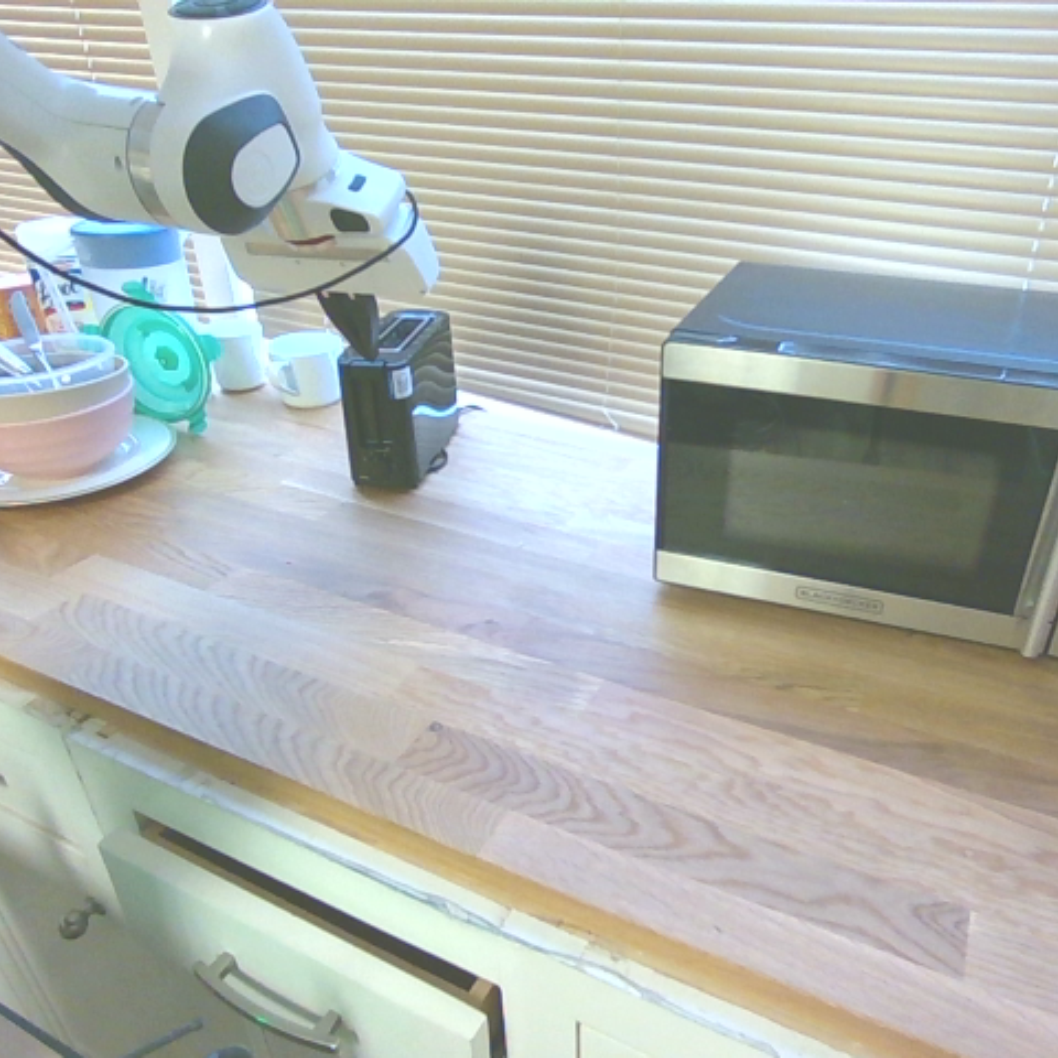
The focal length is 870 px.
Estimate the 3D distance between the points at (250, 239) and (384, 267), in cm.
12.8
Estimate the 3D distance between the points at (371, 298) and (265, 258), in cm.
9.8
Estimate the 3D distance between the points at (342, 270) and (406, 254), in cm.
7.8
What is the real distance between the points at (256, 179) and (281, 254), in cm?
17.5
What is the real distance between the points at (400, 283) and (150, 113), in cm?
23.8
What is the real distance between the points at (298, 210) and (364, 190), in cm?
5.6
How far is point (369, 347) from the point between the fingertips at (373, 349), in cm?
1.9
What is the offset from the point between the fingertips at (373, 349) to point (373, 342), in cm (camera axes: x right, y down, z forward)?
0.7, -0.1, -2.6
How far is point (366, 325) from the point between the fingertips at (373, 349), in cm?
4.8
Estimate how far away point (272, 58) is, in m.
0.630
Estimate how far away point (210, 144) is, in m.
0.590
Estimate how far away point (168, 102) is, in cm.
59.3
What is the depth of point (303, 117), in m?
0.669
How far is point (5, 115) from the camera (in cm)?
57.2
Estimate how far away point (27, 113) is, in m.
0.586
